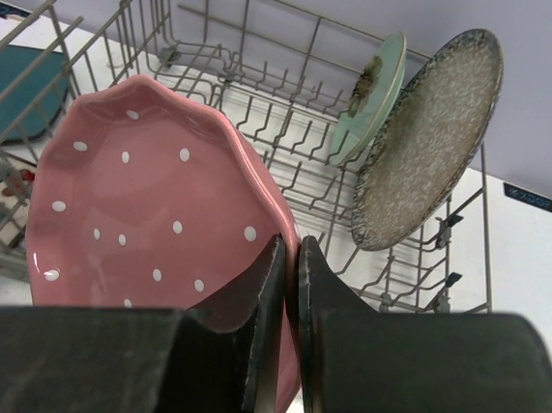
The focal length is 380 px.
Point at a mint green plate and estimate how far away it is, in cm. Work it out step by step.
Pixel: (353, 144)
Opposite edges: (335, 165), (405, 43)
Size in the image = sqrt((405 - 335)**2 + (165 - 43)**2) = 141 px
Physical size ~ 17.3 cm
Distance = focal length * physical size / size in the image = 380 * 17.3 / 141 = 46.6 cm
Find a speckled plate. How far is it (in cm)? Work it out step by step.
Pixel: (428, 139)
Opposite edges: (368, 249), (488, 32)
Size in the image = sqrt((488 - 368)**2 + (249 - 32)**2) = 248 px
Physical size ~ 25.8 cm
Distance = focal length * physical size / size in the image = 380 * 25.8 / 248 = 39.5 cm
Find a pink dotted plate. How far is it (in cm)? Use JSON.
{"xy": [156, 206], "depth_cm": 18.5}
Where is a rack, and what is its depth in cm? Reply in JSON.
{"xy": [284, 100], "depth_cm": 63.0}
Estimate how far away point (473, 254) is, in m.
0.598
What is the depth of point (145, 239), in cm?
18.8
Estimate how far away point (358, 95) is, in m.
0.586
